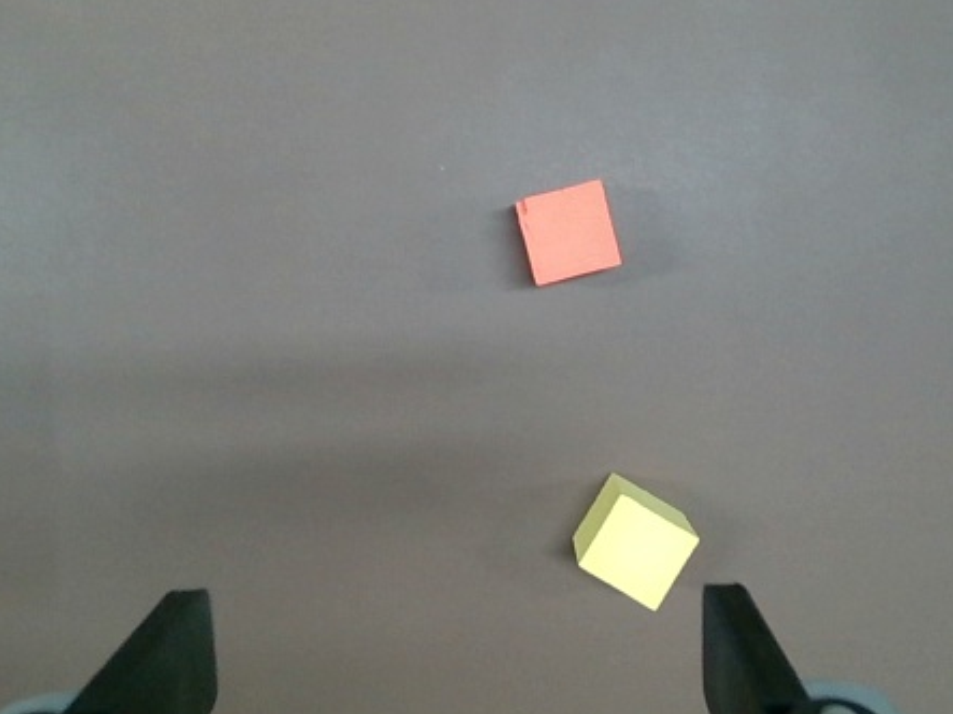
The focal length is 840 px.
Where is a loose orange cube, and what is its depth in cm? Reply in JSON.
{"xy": [566, 235], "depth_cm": 55.5}
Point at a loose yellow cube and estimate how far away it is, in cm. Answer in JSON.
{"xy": [635, 543], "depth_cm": 57.1}
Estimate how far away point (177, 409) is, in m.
0.623
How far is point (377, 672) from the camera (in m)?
0.635
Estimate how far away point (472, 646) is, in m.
0.635
